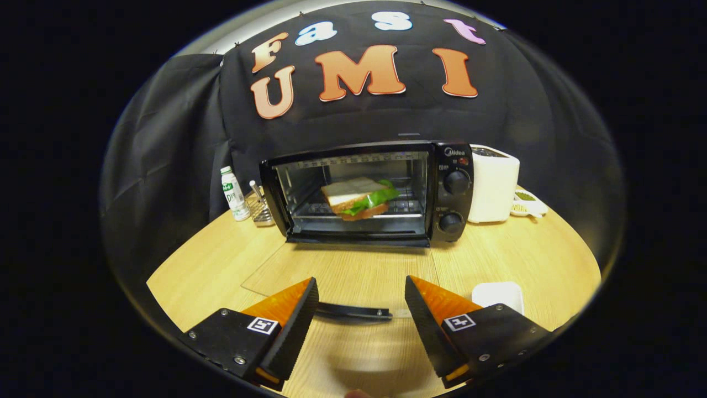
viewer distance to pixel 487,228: 295 millimeters.
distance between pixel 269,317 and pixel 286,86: 888 millimeters.
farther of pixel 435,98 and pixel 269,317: Pixel 435,98.
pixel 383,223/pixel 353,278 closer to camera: Pixel 353,278.
